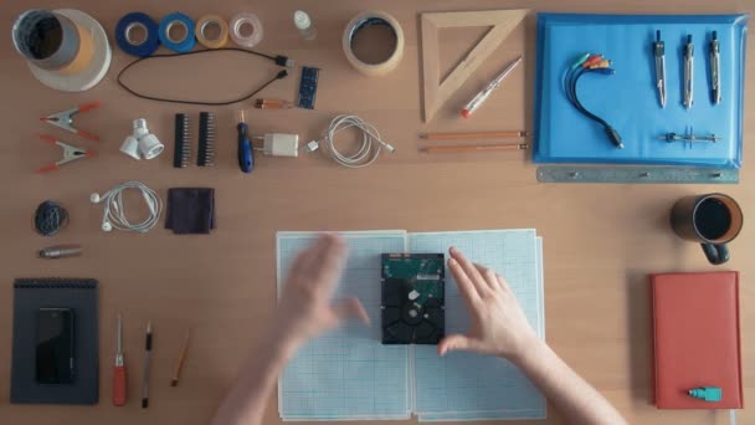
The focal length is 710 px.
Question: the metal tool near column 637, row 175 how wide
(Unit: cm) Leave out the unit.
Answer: 2.4

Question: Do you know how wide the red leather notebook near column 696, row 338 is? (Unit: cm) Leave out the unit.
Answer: 13.3

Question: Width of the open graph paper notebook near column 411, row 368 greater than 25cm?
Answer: yes

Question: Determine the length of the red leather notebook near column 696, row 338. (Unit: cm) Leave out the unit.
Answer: 21.1

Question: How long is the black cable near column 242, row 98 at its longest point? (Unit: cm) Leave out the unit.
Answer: 28.2

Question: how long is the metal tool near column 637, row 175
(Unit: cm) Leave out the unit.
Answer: 31.9

